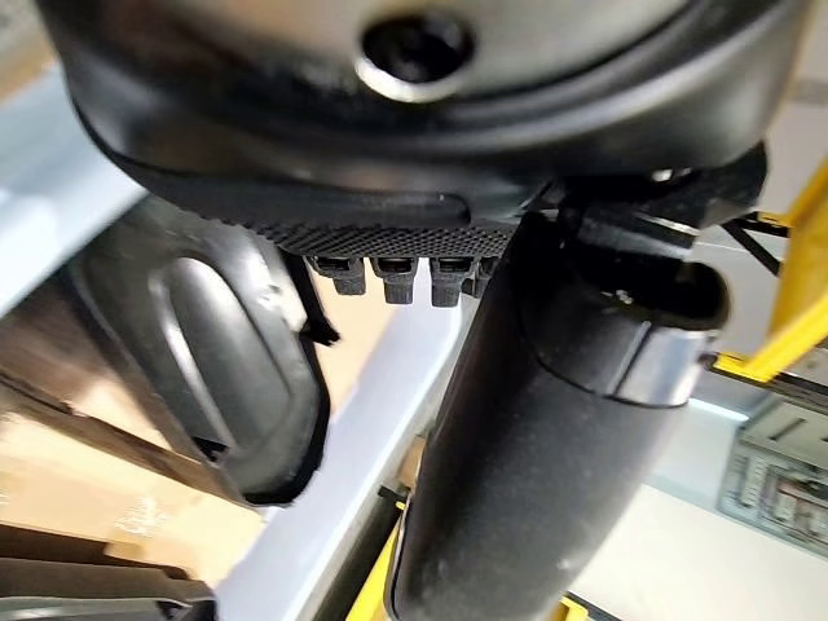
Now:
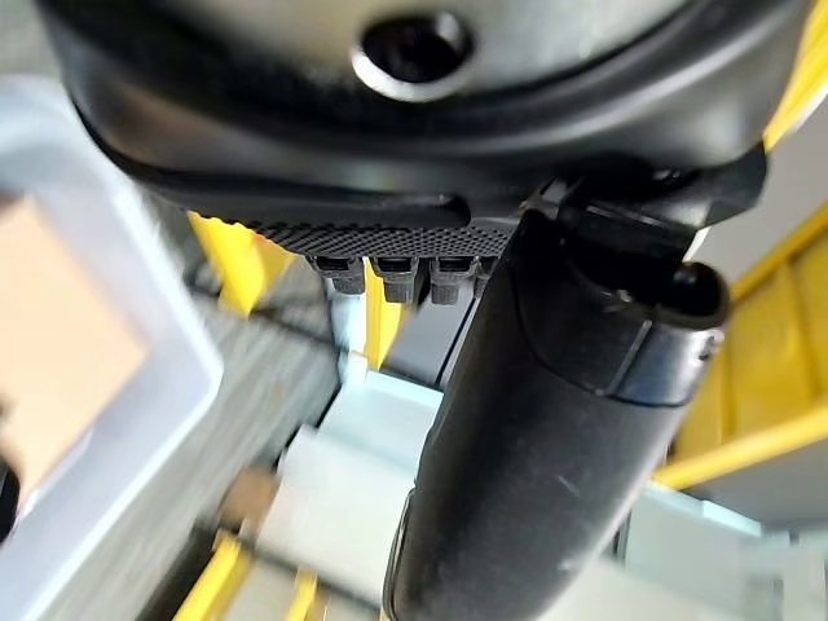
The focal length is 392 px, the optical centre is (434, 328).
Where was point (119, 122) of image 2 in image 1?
on the gripper
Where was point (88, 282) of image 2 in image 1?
hidden
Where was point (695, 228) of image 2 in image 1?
on the gripper
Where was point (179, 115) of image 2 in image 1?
on the gripper
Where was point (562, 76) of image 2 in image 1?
on the gripper
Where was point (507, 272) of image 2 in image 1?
on the gripper
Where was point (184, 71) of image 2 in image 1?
on the gripper
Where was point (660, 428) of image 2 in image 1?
on the gripper
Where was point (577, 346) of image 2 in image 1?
on the gripper
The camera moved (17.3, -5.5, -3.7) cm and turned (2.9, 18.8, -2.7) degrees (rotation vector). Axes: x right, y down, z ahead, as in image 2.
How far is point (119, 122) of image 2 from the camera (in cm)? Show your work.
Same point in image 1: it moves with the camera, so can't triangulate
Depth by eye ≈ 4.8 cm
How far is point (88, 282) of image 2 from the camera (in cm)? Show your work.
Same point in image 1: hidden, so can't triangulate
Depth by eye ≈ 40.9 cm
